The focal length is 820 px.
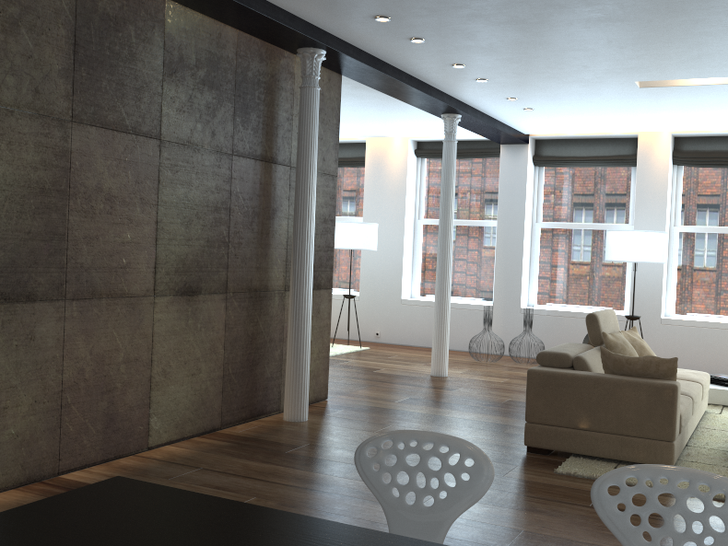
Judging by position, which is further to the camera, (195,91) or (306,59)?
(306,59)

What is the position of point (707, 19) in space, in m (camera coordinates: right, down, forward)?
(2.28, -1.69, 5.35)

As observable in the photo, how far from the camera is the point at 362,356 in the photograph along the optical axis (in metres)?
10.4

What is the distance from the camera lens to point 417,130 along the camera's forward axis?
1092 centimetres

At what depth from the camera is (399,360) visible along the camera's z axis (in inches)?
402

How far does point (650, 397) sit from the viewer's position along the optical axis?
207 inches

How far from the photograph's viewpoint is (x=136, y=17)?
5.04 m

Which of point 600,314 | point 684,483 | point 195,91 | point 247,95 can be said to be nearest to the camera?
point 684,483

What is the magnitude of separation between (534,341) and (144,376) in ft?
22.2

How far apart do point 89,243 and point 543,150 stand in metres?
7.68

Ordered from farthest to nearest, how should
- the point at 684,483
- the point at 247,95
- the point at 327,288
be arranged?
the point at 327,288 → the point at 247,95 → the point at 684,483

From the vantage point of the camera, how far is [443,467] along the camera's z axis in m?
2.29

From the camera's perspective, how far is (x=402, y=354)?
35.3 feet

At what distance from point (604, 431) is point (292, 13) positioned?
359cm

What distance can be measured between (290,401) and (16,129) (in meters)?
2.98

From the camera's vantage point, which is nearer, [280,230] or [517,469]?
[517,469]

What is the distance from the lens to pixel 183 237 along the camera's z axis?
18.1ft

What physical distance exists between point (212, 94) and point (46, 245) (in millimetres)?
1741

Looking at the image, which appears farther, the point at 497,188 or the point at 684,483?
the point at 497,188

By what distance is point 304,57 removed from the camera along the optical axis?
250 inches

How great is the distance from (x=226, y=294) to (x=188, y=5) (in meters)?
2.00

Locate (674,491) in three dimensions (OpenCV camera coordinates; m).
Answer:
(0.78, 0.55, 2.04)

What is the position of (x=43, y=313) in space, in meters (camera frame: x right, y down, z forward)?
(-1.75, 0.22, 4.55)
